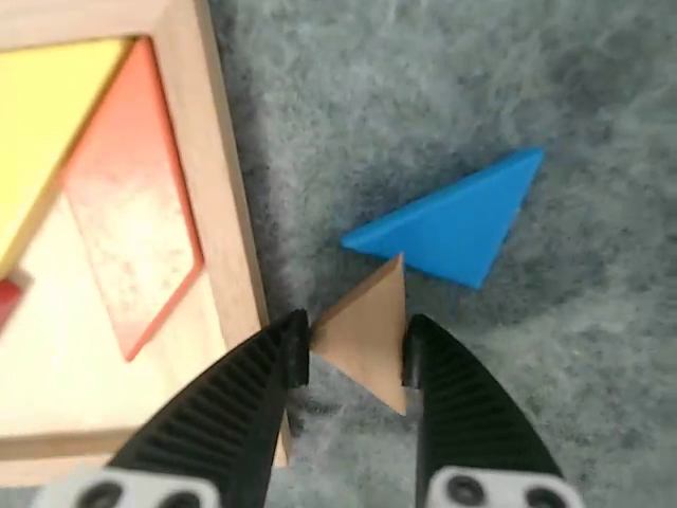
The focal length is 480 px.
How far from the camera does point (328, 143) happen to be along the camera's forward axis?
109 millimetres

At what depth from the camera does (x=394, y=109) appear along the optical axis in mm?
106

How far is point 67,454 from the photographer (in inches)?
5.23

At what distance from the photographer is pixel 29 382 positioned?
0.431 feet

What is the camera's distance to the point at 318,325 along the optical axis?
0.12 metres

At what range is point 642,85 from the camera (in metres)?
0.10

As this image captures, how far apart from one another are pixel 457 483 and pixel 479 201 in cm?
5.8

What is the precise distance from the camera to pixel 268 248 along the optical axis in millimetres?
119

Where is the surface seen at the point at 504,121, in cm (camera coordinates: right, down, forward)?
(3.4, -2.9, 10.6)

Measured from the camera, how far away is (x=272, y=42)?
101 mm

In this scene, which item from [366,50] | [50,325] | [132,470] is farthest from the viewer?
[50,325]

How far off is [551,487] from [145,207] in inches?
3.65

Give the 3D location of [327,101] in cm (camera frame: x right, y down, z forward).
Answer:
(-0.5, -3.4, 10.5)

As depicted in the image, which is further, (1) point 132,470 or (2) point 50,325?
(2) point 50,325

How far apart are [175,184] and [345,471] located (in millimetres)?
98

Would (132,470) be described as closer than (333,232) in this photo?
Yes

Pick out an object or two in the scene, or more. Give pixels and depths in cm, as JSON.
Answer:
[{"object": "light blue triangle", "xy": [455, 221], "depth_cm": 10.7}, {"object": "tan wooden triangle", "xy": [368, 328], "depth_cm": 11.2}]

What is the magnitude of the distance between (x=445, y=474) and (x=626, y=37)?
3.65 inches
